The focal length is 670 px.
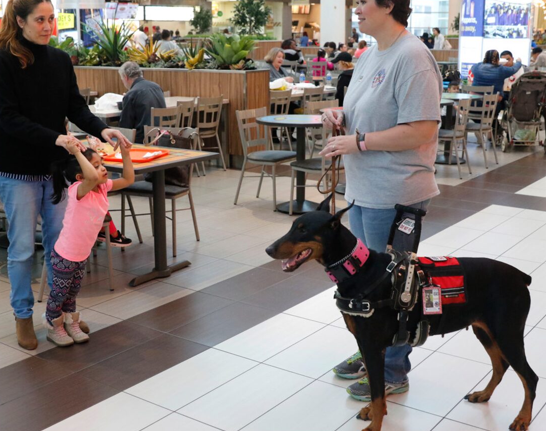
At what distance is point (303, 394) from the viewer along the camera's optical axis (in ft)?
9.46

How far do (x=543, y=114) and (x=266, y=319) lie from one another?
269 inches

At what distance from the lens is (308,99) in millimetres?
9576

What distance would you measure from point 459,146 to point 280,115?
4131mm

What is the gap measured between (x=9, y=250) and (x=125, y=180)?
657 mm

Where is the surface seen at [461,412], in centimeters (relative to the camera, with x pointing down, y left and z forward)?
(79, -76, 272)

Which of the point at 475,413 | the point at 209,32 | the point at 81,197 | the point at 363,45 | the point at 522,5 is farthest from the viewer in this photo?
the point at 209,32

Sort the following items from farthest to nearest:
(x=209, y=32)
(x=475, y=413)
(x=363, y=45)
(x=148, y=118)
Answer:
(x=209, y=32) > (x=363, y=45) > (x=148, y=118) > (x=475, y=413)

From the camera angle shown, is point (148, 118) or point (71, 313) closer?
point (71, 313)

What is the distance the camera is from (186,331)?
11.7 ft

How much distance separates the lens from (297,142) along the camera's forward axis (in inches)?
238

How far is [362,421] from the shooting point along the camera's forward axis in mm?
2652

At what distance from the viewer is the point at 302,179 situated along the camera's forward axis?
6.13 metres

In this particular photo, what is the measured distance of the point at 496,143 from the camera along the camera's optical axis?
32.0ft

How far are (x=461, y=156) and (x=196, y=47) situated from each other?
381 cm

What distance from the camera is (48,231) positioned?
3341mm

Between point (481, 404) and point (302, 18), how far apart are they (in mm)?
33631

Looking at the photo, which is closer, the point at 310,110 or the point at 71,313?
the point at 71,313

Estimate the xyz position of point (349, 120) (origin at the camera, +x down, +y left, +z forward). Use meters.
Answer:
(-0.37, -0.29, 2.60)

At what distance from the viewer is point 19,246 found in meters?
3.22

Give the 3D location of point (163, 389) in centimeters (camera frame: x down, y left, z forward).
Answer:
(76, 48, 294)

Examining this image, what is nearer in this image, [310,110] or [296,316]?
[296,316]

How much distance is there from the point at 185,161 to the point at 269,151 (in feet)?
7.13
